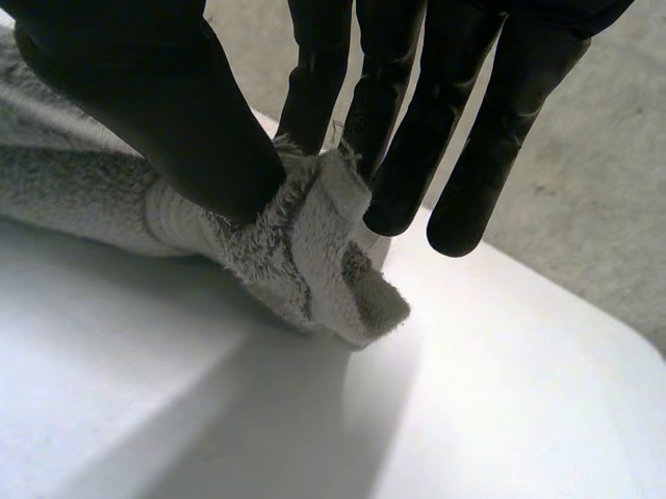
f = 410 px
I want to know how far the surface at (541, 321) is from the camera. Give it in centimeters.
47.0 cm
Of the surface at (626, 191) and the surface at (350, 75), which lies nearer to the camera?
the surface at (626, 191)
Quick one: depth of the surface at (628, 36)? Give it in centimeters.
50.4 cm
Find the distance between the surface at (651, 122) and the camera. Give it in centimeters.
51.7 cm
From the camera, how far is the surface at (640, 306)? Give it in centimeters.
57.7 cm
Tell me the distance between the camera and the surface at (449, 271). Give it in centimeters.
48.8 cm
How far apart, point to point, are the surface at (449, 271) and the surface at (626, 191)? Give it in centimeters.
28.5 cm
